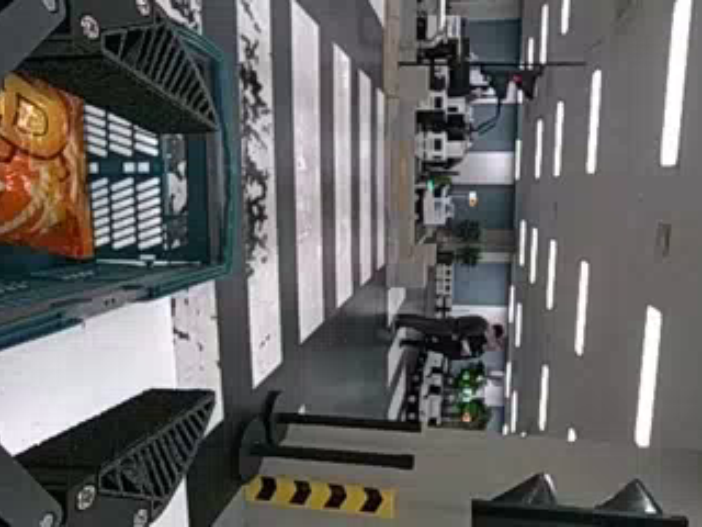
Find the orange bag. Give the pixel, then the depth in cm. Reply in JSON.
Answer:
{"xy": [42, 183], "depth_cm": 36.0}

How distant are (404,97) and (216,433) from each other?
17.408ft

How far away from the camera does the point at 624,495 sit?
1.65 m

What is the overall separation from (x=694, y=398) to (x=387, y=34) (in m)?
5.16

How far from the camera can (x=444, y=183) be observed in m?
9.24

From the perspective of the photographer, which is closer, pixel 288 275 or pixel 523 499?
pixel 523 499

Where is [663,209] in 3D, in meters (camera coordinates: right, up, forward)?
(2.514, 0.434, 3.604)

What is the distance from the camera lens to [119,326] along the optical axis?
0.54 m

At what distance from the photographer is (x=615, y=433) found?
14.845 feet

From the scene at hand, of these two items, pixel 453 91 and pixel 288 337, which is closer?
pixel 288 337

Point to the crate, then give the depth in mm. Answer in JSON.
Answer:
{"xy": [220, 165], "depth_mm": 442}

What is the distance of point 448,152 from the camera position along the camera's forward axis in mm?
9312

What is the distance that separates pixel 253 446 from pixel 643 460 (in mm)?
2213

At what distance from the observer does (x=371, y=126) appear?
5.33m

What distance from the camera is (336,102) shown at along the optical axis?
156.28 inches

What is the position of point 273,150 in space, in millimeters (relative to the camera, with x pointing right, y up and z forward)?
(-438, 650, 2772)

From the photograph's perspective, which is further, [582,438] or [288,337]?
[582,438]

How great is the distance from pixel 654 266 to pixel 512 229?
944.3cm

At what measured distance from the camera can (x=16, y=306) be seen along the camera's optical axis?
0.27 meters
